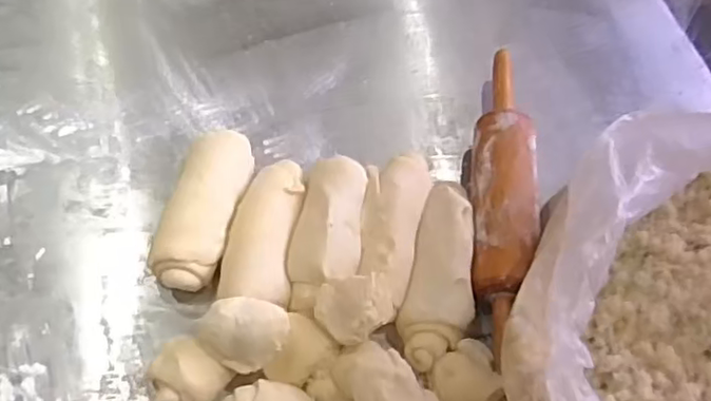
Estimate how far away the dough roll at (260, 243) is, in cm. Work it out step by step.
Opposite edges: (279, 161), (260, 299)
Real size ~ 11.1 cm
Apparent size = sqrt((279 - 260)**2 + (299 - 161)**2) = 139 px
Focal length ~ 660 px
Depth = focal length * real size / apparent size = 660 * 11.1 / 139 = 52.7 cm
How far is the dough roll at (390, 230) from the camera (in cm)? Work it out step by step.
Opposite edges: (421, 156), (386, 300)
Real size ~ 12.0 cm
Apparent size = sqrt((421 - 386)**2 + (300 - 156)**2) = 148 px
Depth = focal length * real size / apparent size = 660 * 12.0 / 148 = 53.5 cm
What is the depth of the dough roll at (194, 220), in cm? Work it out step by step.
Opposite edges: (230, 130), (171, 288)
Real size ~ 13.6 cm
Apparent size = sqrt((230 - 171)**2 + (288 - 130)**2) = 169 px
Depth = focal length * real size / apparent size = 660 * 13.6 / 169 = 53.1 cm
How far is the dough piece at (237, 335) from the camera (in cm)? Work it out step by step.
Opposite edges: (196, 330), (289, 330)
Real size ~ 6.4 cm
Apparent size = 289 - 196 = 93 px
Depth = focal length * real size / apparent size = 660 * 6.4 / 93 = 45.4 cm
